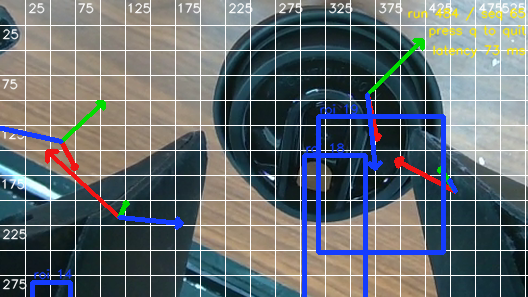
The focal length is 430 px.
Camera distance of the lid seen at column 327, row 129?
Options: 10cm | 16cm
16cm
